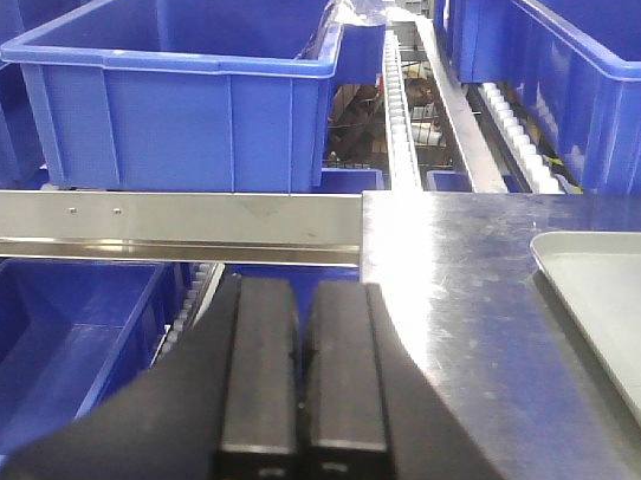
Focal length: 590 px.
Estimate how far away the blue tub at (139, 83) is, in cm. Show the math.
Physical span ≈ 31.6 cm
Endpoints: (26, 81), (333, 89)
Apparent span = √((333 − 26)² + (89 − 81)²) = 307 px
Depth = focal length × physical span ÷ apparent span = 590 × 31.6 ÷ 307 = 60.7 cm
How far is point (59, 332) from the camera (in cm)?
119.9
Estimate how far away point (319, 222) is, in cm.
65.9
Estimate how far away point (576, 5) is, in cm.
93.0
